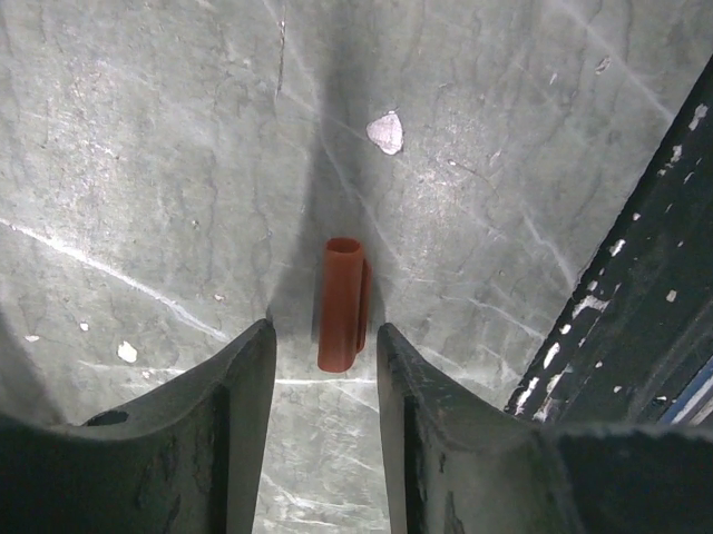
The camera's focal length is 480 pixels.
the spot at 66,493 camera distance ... 1.6 inches
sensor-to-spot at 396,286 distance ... 5.8 inches
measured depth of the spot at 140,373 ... 6.2 inches
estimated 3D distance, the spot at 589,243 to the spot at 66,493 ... 5.6 inches
